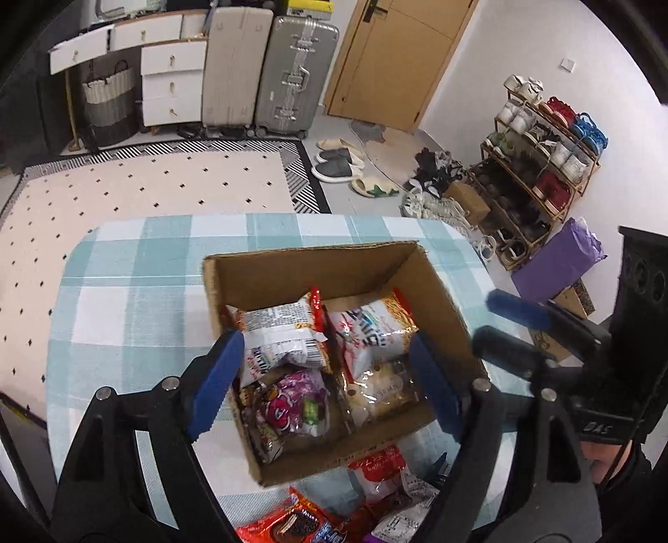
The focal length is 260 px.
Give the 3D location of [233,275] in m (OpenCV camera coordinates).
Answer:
(-0.088, 0.009, 0.224)

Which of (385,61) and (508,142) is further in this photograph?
(385,61)

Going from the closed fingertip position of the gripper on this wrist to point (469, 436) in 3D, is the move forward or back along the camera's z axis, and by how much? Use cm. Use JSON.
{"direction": "back", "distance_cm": 7.5}

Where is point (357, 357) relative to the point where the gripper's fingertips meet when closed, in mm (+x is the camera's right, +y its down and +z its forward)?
(29, 60, 120)

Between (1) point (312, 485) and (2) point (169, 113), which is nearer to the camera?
(1) point (312, 485)

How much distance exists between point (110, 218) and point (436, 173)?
87.07 inches

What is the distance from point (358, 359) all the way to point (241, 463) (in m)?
0.173

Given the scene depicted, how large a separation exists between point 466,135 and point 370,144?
1.027m

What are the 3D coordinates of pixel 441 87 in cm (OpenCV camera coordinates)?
(124.0, -196.0, 212.2)

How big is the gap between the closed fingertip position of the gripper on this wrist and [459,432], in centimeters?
8.2

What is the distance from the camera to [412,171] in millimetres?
1964

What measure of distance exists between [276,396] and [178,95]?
1.769 metres

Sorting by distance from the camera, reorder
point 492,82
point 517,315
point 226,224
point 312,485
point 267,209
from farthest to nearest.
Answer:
1. point 492,82
2. point 267,209
3. point 226,224
4. point 312,485
5. point 517,315

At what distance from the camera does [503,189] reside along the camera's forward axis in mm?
1560

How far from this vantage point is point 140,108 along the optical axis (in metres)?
1.180

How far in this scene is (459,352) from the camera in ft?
0.777

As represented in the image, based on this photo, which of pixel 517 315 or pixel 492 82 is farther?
pixel 492 82

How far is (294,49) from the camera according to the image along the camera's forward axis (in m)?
1.032

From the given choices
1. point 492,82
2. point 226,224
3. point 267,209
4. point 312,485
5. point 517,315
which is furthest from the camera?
point 492,82

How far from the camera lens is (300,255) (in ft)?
0.770

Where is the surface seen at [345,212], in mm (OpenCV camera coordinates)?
(85, -282, 1356)

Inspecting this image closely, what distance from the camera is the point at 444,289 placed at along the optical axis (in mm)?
258

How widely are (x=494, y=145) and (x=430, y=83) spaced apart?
3.790ft

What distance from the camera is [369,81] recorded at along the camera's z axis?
190.8cm

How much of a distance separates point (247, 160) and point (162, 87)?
802 millimetres

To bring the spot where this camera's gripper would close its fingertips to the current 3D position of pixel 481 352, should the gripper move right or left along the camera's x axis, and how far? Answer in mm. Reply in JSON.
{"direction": "right", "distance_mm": 88}

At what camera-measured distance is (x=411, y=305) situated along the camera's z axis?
0.297 m
